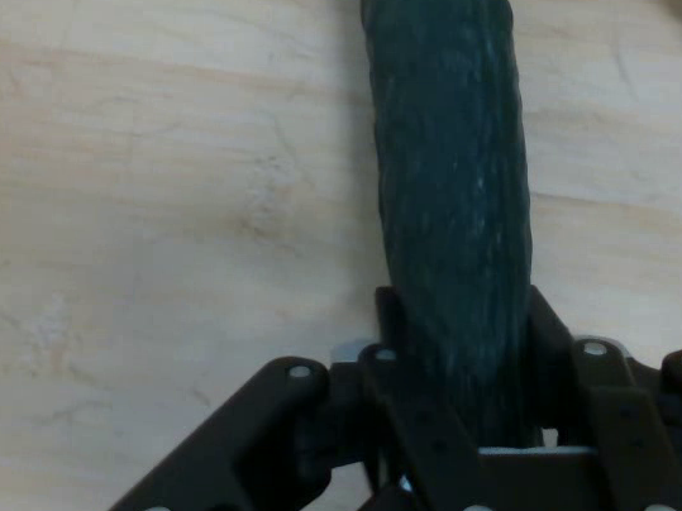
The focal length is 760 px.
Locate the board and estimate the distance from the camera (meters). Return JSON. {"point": [122, 194], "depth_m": 0.22}
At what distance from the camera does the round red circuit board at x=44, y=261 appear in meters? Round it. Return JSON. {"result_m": null}
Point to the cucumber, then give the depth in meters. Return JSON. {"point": [442, 156], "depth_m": 0.17}
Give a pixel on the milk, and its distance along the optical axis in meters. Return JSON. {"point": null, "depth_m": null}
